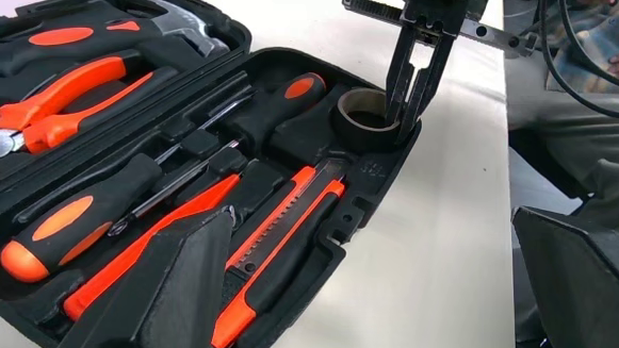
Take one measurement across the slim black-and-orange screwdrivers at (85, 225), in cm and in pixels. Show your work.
Real size ≈ 2.4 cm
Endpoints: (67, 199), (96, 240)
Size in pixels = √((96 − 67)² + (240 − 199)²) = 50 px
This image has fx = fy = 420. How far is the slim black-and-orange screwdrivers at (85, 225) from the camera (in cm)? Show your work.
Depth = focal length × real size ÷ size in pixels = 420 × 2.4 ÷ 50 = 20.2 cm
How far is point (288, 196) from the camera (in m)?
0.227
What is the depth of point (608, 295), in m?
0.068
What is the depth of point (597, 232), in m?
0.076
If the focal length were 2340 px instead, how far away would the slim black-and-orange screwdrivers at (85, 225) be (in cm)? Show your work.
Depth = focal length × real size ÷ size in pixels = 2340 × 2.4 ÷ 50 = 112.3 cm
